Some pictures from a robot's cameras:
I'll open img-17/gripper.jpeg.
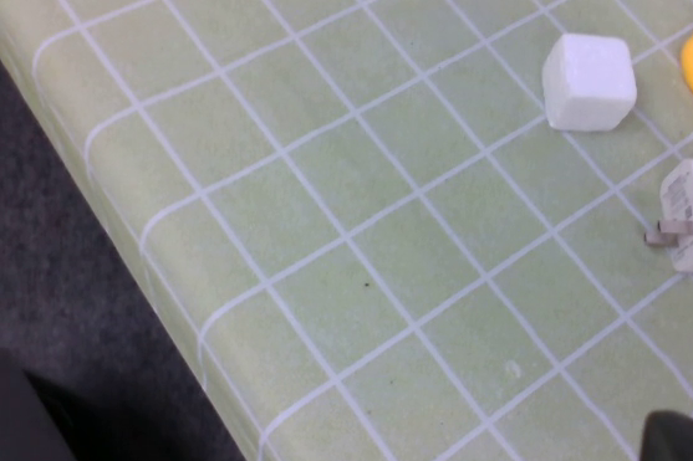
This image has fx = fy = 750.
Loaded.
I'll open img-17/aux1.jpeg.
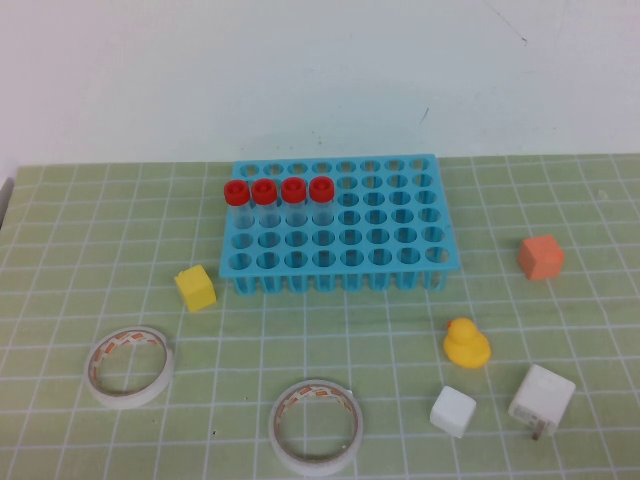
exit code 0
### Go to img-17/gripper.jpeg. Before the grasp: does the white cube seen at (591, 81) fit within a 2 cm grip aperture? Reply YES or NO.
NO

